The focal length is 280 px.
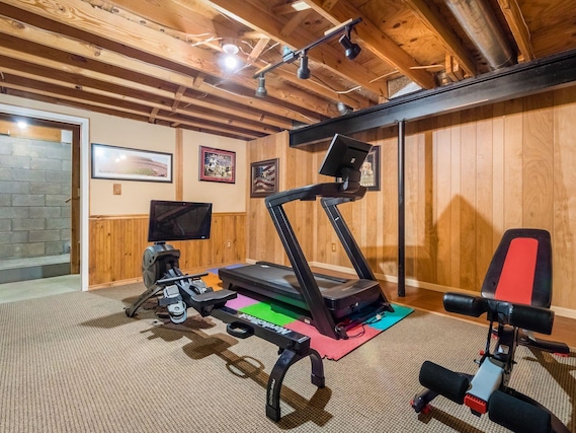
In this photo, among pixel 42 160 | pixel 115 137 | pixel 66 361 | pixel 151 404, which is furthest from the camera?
pixel 42 160

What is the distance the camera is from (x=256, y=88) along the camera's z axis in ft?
10.5

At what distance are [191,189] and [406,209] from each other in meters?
3.44

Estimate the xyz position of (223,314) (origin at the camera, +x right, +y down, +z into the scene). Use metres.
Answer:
(-0.45, 0.70, 2.04)

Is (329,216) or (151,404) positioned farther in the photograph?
(329,216)

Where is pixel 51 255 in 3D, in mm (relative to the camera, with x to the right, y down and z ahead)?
(-4565, 744, 5734)

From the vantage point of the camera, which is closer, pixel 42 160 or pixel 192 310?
pixel 192 310

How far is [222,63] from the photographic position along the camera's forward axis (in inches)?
111

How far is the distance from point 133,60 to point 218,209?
9.39ft

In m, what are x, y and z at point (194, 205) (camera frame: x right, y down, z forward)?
(-0.99, -0.12, 3.11)

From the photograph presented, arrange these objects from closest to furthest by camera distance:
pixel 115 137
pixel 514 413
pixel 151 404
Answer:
pixel 514 413 → pixel 151 404 → pixel 115 137

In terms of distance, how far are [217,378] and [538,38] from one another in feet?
12.4

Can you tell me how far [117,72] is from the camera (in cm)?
301

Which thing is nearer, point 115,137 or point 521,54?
point 521,54

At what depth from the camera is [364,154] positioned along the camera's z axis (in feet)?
7.71

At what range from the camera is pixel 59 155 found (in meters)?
5.71

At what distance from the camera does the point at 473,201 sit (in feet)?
10.5

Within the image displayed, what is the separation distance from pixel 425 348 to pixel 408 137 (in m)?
2.72

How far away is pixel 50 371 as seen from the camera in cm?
195

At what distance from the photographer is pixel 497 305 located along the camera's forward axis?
1388mm

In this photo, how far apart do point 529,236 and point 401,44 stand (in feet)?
6.49

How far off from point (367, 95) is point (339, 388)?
3620 millimetres

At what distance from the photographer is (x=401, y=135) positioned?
335 cm
